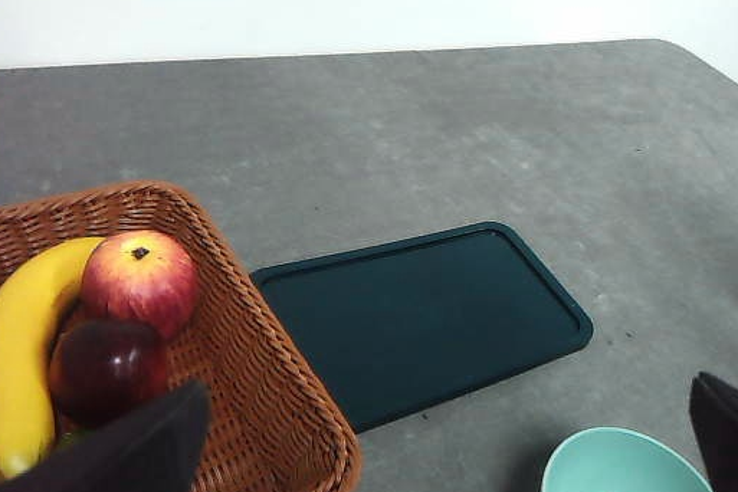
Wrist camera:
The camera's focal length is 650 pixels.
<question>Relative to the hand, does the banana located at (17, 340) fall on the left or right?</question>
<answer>left</answer>
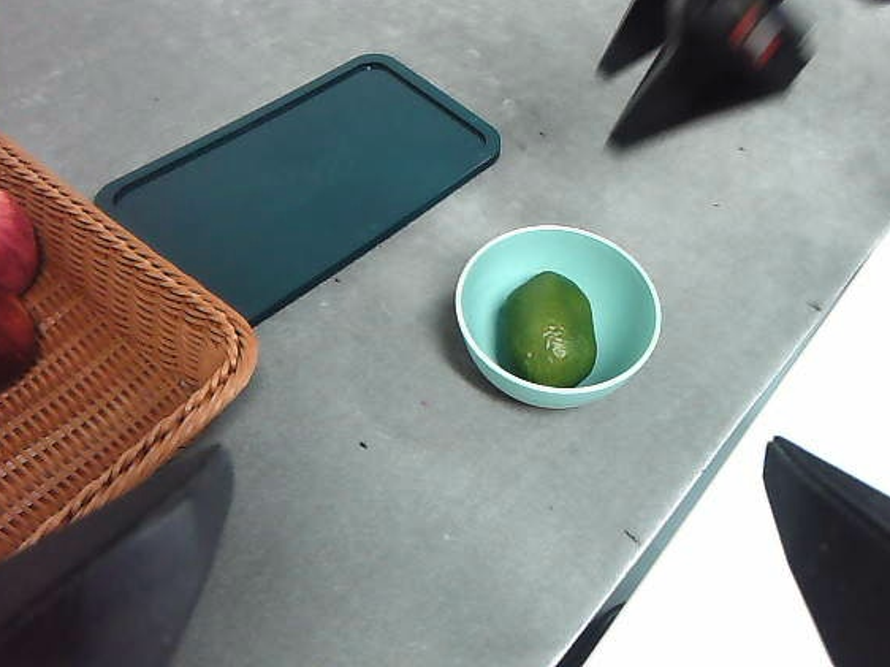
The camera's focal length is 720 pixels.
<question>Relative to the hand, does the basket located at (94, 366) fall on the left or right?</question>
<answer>left</answer>
